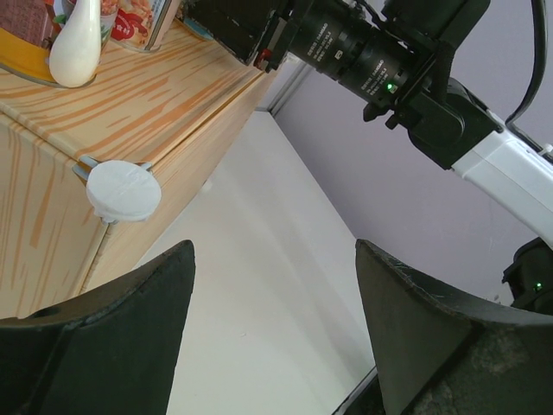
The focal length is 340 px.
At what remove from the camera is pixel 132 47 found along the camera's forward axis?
0.899 ft

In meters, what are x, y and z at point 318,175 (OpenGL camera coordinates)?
(0.118, 0.099, -1.013)

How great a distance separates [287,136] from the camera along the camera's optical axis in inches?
42.02

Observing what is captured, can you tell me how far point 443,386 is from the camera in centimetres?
7.1

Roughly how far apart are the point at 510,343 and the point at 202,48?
1.215ft

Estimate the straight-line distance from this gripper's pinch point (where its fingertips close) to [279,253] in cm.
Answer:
54.9

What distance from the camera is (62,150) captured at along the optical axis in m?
0.169

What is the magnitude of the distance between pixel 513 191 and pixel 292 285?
433mm

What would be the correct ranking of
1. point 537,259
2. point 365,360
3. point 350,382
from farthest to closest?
point 365,360 → point 350,382 → point 537,259

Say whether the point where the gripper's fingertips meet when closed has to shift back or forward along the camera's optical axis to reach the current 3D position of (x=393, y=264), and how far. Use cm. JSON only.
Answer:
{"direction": "back", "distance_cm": 3.8}

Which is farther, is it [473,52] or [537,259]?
[473,52]

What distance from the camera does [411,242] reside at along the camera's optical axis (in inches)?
33.94

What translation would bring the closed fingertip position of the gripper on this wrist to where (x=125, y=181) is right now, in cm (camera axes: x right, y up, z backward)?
(-7.6, 3.2, -2.2)

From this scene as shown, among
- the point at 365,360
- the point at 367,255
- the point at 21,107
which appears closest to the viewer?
the point at 367,255

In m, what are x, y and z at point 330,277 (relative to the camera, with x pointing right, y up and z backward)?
(0.114, -0.154, -0.744)

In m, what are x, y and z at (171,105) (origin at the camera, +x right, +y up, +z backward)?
(-0.079, 0.076, -0.247)

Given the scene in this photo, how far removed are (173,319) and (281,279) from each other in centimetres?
54.7

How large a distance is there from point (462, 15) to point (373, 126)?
0.636m

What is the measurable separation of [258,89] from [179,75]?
150mm

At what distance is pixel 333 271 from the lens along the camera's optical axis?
0.760m

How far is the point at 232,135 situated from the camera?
1.732 ft

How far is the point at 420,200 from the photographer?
835 mm

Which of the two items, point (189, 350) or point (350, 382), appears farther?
point (350, 382)

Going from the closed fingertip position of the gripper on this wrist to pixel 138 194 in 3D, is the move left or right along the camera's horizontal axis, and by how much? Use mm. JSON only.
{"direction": "left", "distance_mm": 69}

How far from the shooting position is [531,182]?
308mm

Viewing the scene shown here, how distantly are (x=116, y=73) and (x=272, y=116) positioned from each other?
2.851ft

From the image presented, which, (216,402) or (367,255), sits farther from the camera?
(216,402)
